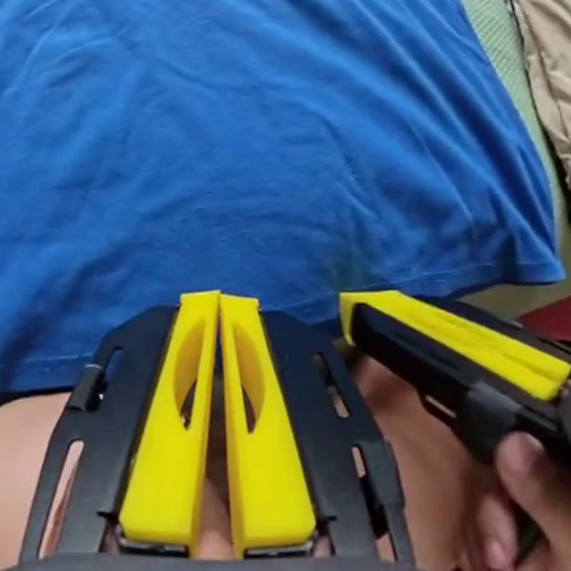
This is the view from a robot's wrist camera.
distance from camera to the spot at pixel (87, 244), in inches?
I'd say 6.2 in.
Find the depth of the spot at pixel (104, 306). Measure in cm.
Looks like 16.0 cm.
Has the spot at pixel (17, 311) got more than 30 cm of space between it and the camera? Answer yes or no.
No
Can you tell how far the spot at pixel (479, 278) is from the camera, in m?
Around 0.265 m.
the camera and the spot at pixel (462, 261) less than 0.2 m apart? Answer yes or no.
No
